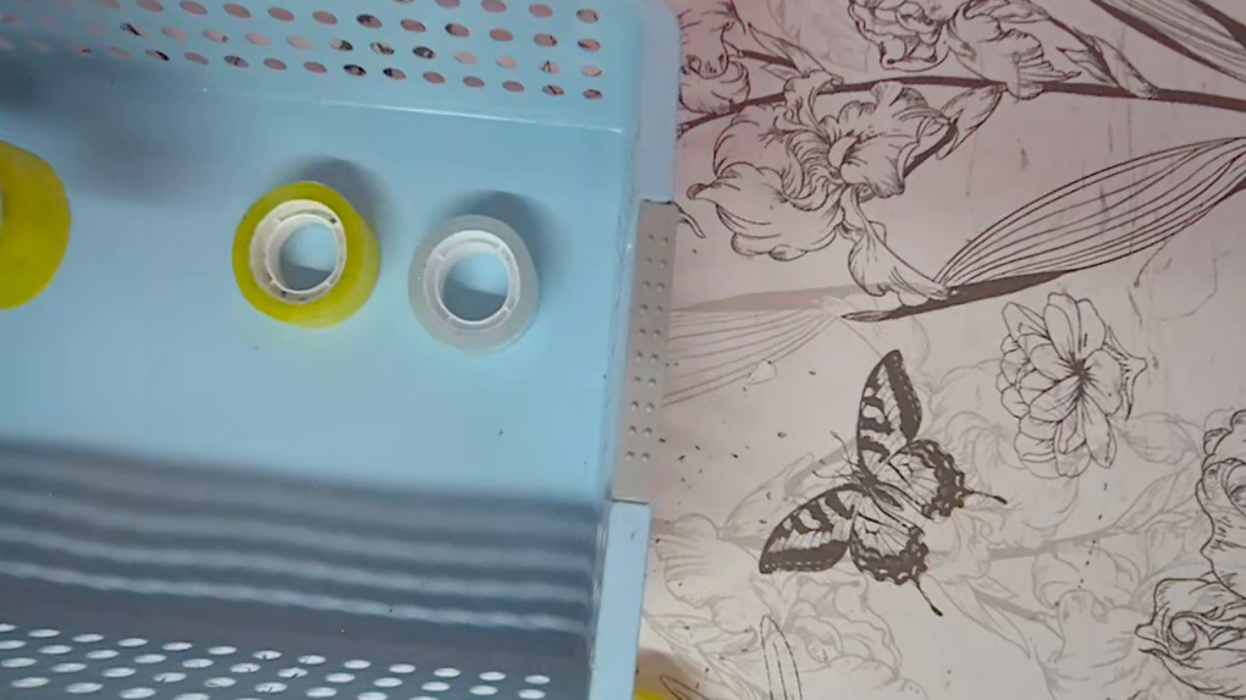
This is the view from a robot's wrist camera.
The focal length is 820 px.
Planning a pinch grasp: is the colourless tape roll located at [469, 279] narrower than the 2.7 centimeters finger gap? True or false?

False

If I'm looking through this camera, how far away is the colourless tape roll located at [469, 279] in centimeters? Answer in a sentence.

From the lens, the colourless tape roll located at [469, 279] is about 31.4 centimeters away.

